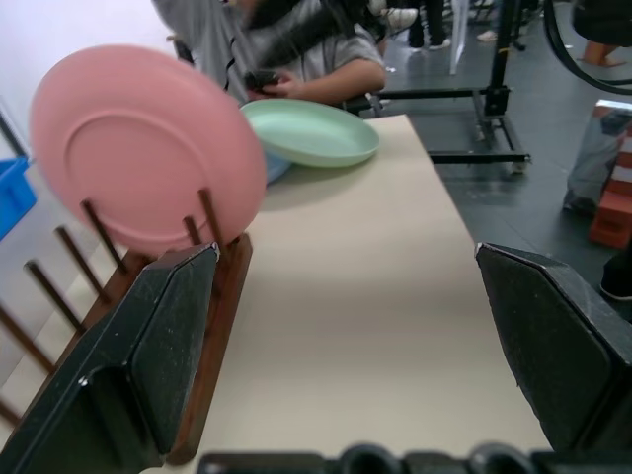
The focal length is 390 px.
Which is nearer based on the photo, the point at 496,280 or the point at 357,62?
the point at 496,280

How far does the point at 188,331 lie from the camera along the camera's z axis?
3.18 inches

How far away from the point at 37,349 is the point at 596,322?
0.263 m

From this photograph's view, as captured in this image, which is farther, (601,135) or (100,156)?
(601,135)

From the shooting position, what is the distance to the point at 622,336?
62 mm

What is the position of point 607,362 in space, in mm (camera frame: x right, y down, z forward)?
(46, 20, 61)

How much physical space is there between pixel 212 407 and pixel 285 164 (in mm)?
330

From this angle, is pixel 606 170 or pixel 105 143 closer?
pixel 105 143

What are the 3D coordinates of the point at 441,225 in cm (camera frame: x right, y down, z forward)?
(12.8, -1.4, 39.1)

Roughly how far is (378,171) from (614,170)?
1107mm

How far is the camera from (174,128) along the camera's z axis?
0.292 m

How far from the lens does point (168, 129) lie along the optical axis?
0.293 meters

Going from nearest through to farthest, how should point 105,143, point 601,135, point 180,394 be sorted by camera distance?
point 180,394
point 105,143
point 601,135

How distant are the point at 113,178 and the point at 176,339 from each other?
292mm

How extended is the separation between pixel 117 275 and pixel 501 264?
1.139ft

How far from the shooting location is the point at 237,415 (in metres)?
0.257

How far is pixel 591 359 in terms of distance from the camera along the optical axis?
0.064 meters

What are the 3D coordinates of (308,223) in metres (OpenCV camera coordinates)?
(-0.006, -0.017, 0.424)

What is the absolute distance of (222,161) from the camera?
30.9 cm

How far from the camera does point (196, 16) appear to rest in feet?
3.414

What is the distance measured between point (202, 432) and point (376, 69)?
90.4 cm

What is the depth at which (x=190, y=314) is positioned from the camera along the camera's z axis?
0.271 feet

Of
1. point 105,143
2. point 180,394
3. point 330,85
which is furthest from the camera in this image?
point 330,85
